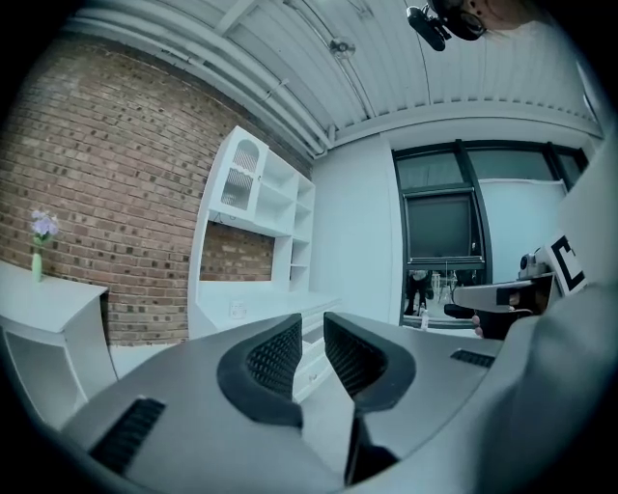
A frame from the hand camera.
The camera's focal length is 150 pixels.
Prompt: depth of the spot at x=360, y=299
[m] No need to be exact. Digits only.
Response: 1.34

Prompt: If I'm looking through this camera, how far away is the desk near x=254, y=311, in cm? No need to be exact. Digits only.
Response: 64

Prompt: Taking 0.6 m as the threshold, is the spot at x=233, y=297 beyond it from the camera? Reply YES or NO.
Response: YES

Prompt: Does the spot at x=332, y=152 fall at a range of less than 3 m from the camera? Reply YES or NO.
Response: YES

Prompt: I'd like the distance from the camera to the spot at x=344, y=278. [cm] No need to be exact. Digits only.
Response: 146

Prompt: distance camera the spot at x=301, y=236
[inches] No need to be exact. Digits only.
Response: 52

